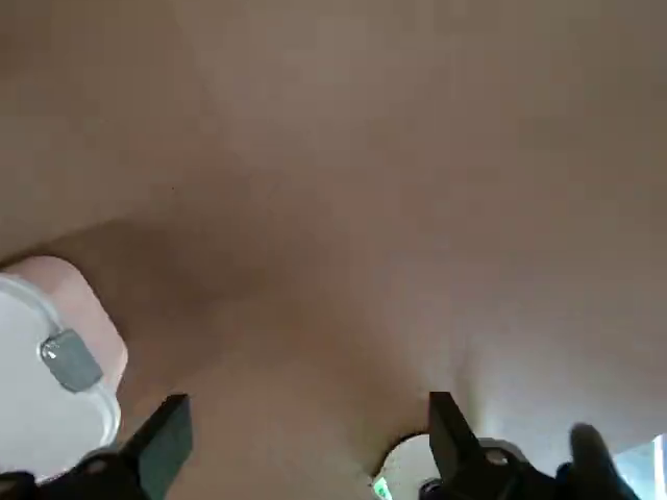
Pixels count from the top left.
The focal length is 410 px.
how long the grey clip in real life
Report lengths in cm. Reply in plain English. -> The physical length of the grey clip comes to roughly 7.0 centimetres.
